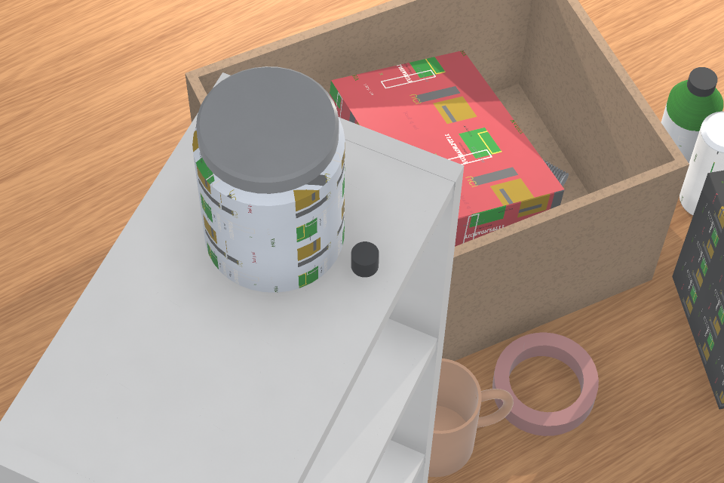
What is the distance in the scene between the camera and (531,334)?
5.517 feet

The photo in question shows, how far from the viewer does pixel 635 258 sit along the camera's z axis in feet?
5.516

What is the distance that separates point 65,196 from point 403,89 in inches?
15.99

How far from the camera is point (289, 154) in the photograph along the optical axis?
35.21 inches

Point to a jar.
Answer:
(271,178)

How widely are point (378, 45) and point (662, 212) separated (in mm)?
340

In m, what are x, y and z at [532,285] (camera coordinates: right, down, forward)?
(0.171, 0.044, 1.626)

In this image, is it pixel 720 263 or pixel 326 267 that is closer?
pixel 326 267

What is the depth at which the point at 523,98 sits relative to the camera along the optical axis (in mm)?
1866

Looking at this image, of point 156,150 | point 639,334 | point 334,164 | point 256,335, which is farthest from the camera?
point 156,150

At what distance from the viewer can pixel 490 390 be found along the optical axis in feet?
5.167

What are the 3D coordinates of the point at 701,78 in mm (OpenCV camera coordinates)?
(359, -173, 1719)

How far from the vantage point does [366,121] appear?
1.621 metres

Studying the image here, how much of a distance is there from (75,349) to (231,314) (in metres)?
0.095

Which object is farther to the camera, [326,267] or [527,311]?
[527,311]

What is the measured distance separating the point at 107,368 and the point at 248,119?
0.176m

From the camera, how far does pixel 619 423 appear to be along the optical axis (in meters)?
1.657

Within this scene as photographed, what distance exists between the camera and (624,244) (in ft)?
5.384
